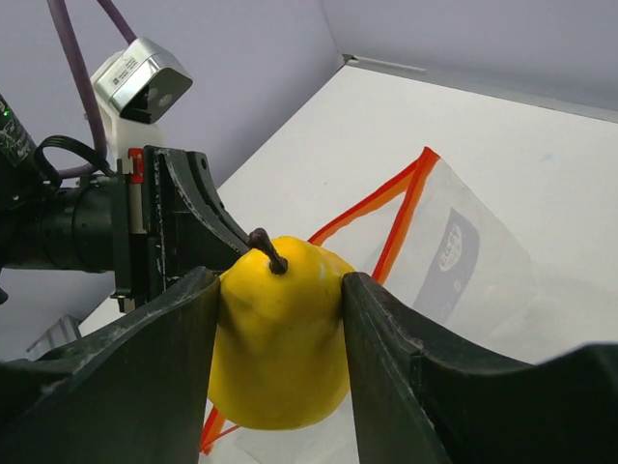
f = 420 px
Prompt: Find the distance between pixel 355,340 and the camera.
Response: Around 11.6 cm.

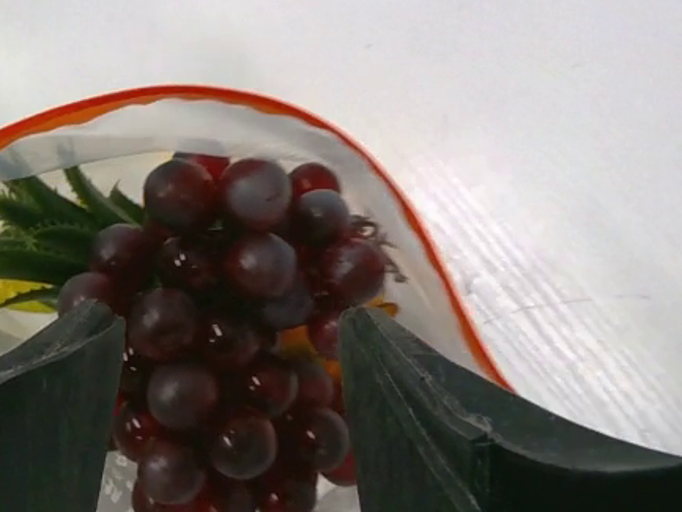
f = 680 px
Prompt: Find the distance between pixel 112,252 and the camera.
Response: Around 19.6 cm.

